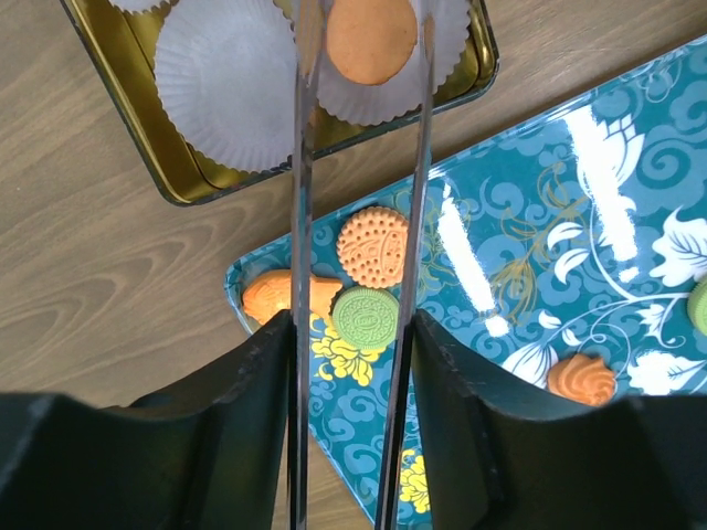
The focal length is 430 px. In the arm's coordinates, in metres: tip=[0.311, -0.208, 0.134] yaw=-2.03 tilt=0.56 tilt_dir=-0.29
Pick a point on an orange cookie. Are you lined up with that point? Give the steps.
Orange cookie: pixel (371, 242)
Spot straight below the gripper: (373, 239)
Error right in the picture ≈ -0.001 m
Error up in the picture ≈ -0.002 m
Picture right, in the arm's axes = (cos(yaw), sin(yaw)) = (cos(-2.03), sin(-2.03)) = (-0.443, -0.896)
Picture up, in the arm's axes = (-sin(yaw), cos(yaw)) = (0.896, -0.443)
Move = error right × picture right + error up × picture up = -0.001 × (-0.443, -0.896) + (-0.002) × (0.896, -0.443) = (-0.001, 0.002) m
Goal = tip + move = (0.311, -0.208) + (-0.001, 0.002) = (0.310, -0.206) m
Length of the move = √((-0.001)² + 0.002²) = 0.002 m
Lined up (within 0.02 m)? 0.002 < 0.02, so yes
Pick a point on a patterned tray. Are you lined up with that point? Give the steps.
Patterned tray: pixel (566, 245)
Spot straight below the gripper: (373, 239)
Error right in the picture ≈ 0.112 m
Error up in the picture ≈ -0.005 m
Picture right, in the arm's axes = (cos(yaw), sin(yaw)) = (cos(-2.03), sin(-2.03)) = (-0.443, -0.896)
Picture up, in the arm's axes = (-sin(yaw), cos(yaw)) = (0.896, -0.443)
Move = error right × picture right + error up × picture up = 0.112 × (-0.443, -0.896) + (-0.005) × (0.896, -0.443) = (-0.054, -0.098) m
Goal = tip + move = (0.311, -0.208) + (-0.054, -0.098) = (0.257, -0.306) m
Length of the move = √((-0.054)² + (-0.098)²) = 0.112 m
Lined up (within 0.02 m)? 0.112 ≥ 0.02, so no
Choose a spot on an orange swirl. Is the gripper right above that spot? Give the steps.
Orange swirl: pixel (580, 378)
Spot straight below the gripper: (373, 239)
Error right in the picture ≈ 0.129 m
Error up in the picture ≈ -0.088 m
Picture right, in the arm's axes = (cos(yaw), sin(yaw)) = (cos(-2.03), sin(-2.03)) = (-0.443, -0.896)
Picture up, in the arm's axes = (-sin(yaw), cos(yaw)) = (0.896, -0.443)
Move = error right × picture right + error up × picture up = 0.129 × (-0.443, -0.896) + (-0.088) × (0.896, -0.443) = (-0.136, -0.077) m
Goal = tip + move = (0.311, -0.208) + (-0.136, -0.077) = (0.175, -0.285) m
Length of the move = √((-0.136)² + (-0.077)²) = 0.156 m
Lined up (within 0.02 m)? 0.156 ≥ 0.02, so no
